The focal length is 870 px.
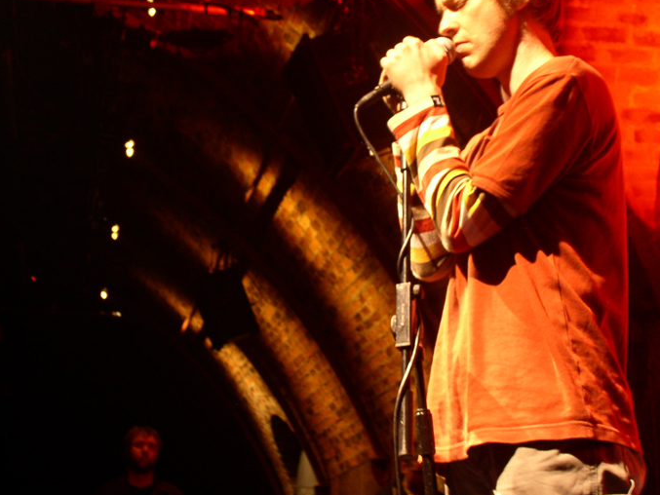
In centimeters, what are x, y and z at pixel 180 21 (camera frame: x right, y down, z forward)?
(-125, -189, 726)

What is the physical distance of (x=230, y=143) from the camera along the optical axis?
27.5 feet

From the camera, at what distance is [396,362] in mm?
7409

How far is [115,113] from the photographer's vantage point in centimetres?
879

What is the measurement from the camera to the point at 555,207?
5.40 feet

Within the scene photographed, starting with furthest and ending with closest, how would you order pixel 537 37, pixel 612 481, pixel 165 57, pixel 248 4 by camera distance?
pixel 165 57, pixel 248 4, pixel 537 37, pixel 612 481

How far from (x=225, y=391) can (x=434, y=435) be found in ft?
42.9

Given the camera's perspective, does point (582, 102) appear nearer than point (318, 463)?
Yes

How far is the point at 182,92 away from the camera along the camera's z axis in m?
8.17

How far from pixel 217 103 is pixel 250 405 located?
21.0 feet

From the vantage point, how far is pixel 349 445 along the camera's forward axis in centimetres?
918

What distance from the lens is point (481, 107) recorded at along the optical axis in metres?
4.51

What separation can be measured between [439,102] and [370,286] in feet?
18.5

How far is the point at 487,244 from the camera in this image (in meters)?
1.66

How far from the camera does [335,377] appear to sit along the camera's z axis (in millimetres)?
8846

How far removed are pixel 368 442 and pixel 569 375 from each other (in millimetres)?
7106

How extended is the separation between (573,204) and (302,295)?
7.14 m

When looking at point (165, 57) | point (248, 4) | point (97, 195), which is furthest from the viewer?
point (97, 195)

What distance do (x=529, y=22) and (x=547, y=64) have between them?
7.5 inches

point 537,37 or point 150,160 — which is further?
point 150,160

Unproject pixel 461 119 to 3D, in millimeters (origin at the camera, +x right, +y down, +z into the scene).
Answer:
(731, -712, 4826)

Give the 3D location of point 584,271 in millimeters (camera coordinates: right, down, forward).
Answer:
(460, 43, 1576)

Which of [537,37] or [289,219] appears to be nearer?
[537,37]
